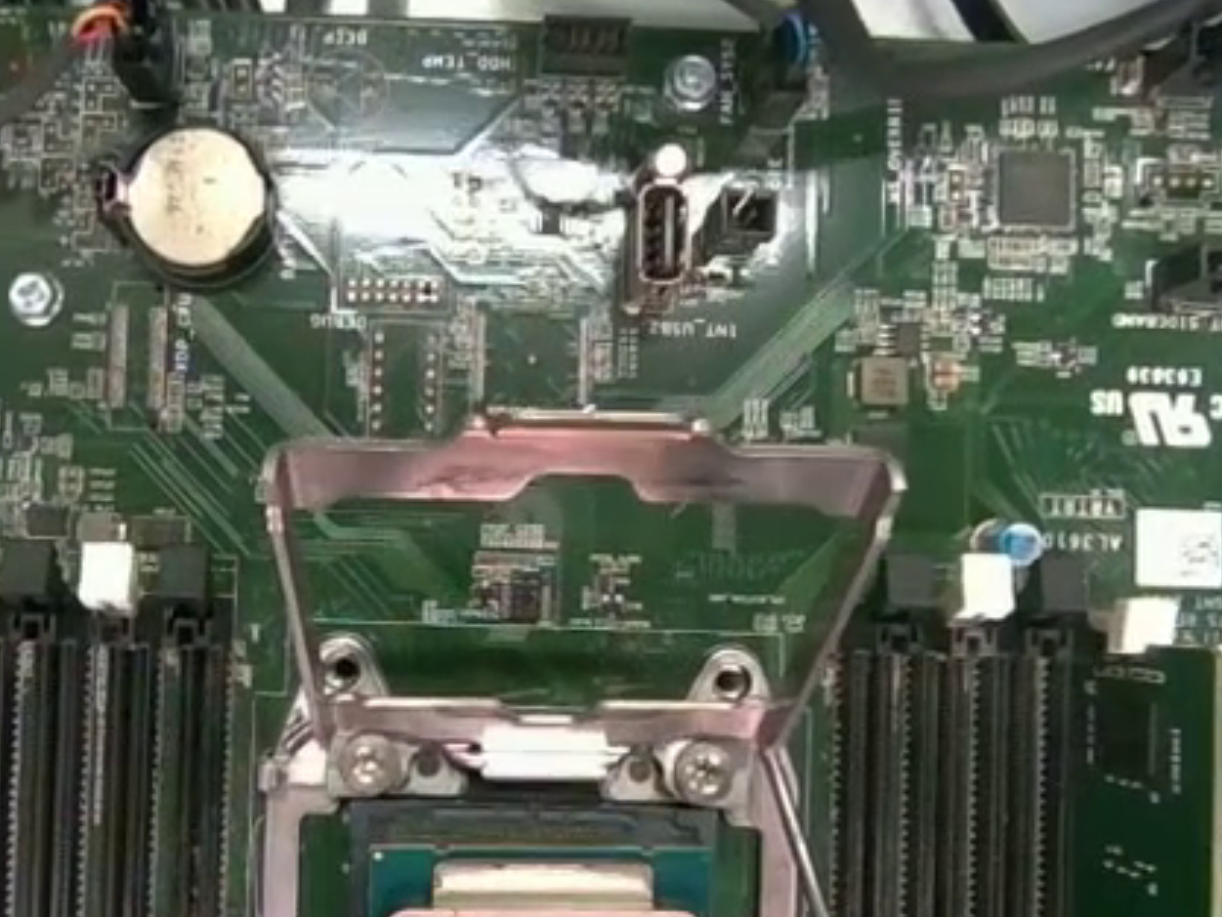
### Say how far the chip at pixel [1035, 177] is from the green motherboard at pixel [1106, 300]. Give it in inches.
About 0.8 inches.

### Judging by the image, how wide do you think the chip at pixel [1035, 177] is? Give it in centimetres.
About 1.2 centimetres.

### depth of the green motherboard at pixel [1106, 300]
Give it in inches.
About 6.8 inches.

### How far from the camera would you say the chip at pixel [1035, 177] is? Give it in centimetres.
About 17.2 centimetres.

